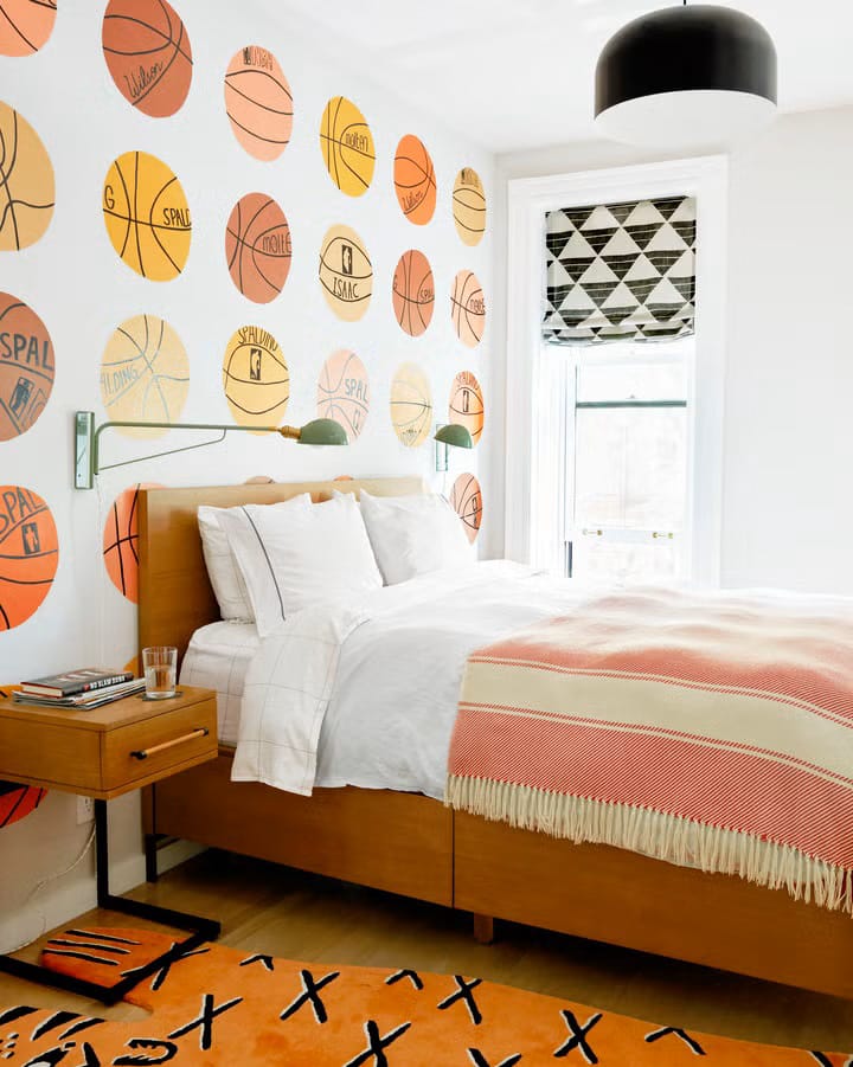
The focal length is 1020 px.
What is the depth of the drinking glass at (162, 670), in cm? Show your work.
Endpoints: (159, 646), (159, 700)
Actual span ≈ 12.5 cm
Span in pixels = 700 - 646 = 54 px
Distance = focal length * actual span / span in pixels = 1020 * 12.5 / 54 = 236.1 cm
